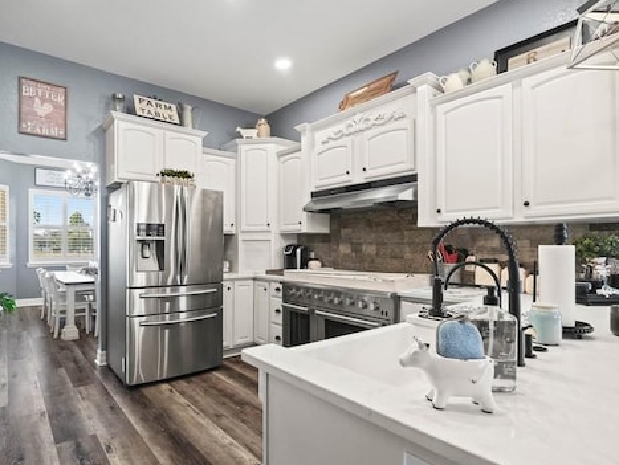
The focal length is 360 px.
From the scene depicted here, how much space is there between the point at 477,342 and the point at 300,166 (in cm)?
348

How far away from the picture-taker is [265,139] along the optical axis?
4274 millimetres

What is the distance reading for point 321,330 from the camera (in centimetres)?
316

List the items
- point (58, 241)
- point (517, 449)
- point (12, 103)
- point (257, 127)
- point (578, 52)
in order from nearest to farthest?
1. point (517, 449)
2. point (578, 52)
3. point (12, 103)
4. point (257, 127)
5. point (58, 241)

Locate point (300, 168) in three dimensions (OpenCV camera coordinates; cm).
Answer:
(-13, -70, 405)

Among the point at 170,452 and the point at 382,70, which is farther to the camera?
the point at 382,70

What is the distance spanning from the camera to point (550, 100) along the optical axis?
2437 mm

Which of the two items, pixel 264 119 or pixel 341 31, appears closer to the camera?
pixel 341 31

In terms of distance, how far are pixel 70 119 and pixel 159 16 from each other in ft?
4.67

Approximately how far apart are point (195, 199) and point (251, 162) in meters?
1.10

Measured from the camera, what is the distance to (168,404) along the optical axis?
2623 mm

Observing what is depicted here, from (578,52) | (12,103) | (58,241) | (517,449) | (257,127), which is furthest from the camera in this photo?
(58,241)

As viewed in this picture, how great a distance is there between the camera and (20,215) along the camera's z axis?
21.8ft

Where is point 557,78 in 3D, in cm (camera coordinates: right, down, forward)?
(146, -92, 241)

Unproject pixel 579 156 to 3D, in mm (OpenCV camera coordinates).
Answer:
(1537, -429, 2324)

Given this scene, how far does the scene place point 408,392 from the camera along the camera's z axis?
2.59 ft

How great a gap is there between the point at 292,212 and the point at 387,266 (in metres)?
1.24

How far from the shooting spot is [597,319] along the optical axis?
5.24 feet

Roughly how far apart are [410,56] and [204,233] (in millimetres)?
2518

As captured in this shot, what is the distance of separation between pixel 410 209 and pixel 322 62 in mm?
1722

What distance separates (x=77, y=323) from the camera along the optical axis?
514cm

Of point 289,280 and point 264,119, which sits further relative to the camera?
point 264,119

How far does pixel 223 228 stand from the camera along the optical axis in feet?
12.8
